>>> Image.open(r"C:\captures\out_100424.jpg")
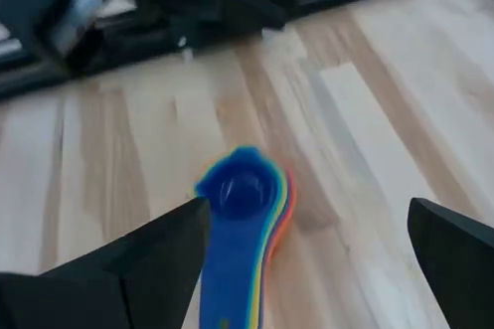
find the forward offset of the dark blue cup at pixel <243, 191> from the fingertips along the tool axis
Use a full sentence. The forward distance from the fingertips along the gripper's axis to the dark blue cup at pixel <243, 191> is 12.3 centimeters.
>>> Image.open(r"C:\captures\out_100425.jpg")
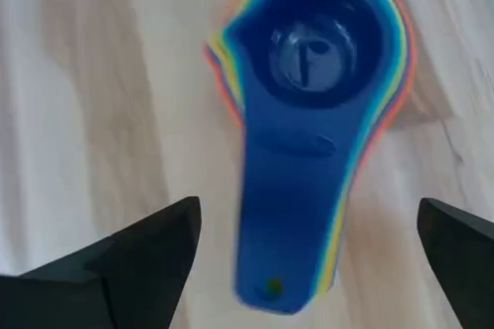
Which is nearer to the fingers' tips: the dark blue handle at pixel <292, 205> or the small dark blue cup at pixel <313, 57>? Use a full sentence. Of the two candidates, the dark blue handle at pixel <292, 205> and the small dark blue cup at pixel <313, 57>, the one nearest the TCP is the dark blue handle.
